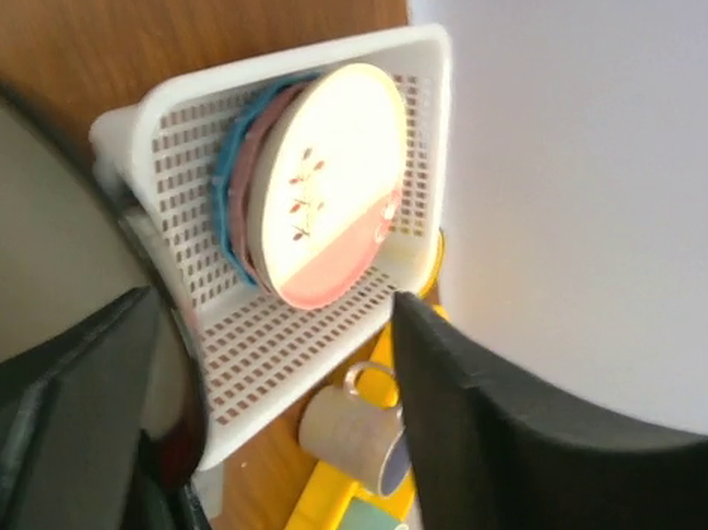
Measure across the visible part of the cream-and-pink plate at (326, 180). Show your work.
True size ≈ 20.0 cm
Edges: (284, 299), (371, 65)
Size in the image = sqrt((371 - 284)^2 + (299 - 65)^2) = 250 px
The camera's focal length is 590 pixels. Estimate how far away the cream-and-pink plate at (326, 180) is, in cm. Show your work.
Distance = focal length * true size / size in the image = 590 * 20.0 / 250 = 47.2 cm
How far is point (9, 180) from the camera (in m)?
0.195
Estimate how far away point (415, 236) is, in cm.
60.1
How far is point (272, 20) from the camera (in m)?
0.489
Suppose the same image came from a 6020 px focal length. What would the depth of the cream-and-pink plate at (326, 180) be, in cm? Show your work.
Distance = focal length * true size / size in the image = 6020 * 20.0 / 250 = 481.6 cm
